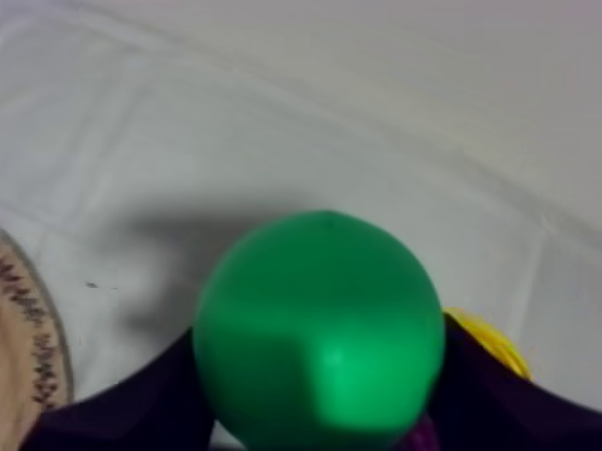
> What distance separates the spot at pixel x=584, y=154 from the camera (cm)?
Estimated at 39.3 cm.
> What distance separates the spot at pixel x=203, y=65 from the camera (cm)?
Estimated at 42.3 cm.
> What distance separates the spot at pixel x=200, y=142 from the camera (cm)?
Estimated at 40.5 cm.
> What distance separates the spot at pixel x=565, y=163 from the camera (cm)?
Estimated at 41.5 cm.
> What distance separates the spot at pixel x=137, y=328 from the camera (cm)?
Estimated at 35.5 cm.
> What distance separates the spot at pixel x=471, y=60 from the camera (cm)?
Estimated at 35.3 cm.
